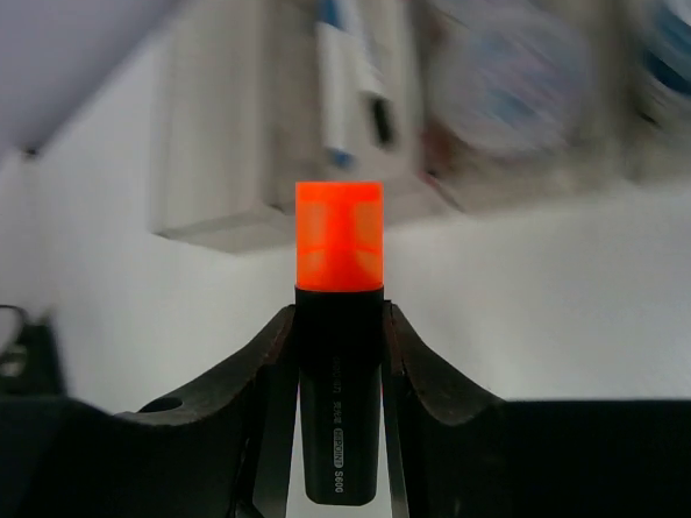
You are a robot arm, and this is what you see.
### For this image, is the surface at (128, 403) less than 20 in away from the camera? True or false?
True

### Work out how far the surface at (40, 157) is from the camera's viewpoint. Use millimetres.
443 mm

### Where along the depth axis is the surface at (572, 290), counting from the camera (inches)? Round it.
8 in

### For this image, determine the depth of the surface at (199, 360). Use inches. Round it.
12 in

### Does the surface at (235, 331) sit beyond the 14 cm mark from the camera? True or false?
True

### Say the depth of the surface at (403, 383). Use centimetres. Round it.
8 cm

